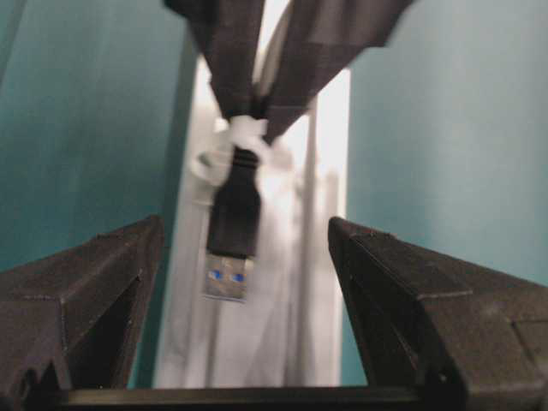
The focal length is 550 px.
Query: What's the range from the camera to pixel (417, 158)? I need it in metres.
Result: about 0.232 metres
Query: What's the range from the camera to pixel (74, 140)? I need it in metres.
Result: about 0.224 metres
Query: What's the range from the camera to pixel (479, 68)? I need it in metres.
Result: about 0.249 metres
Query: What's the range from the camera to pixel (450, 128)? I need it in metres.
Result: about 0.238 metres
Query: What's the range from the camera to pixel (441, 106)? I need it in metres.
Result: about 0.241 metres
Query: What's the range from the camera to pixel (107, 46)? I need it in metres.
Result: about 0.238 metres
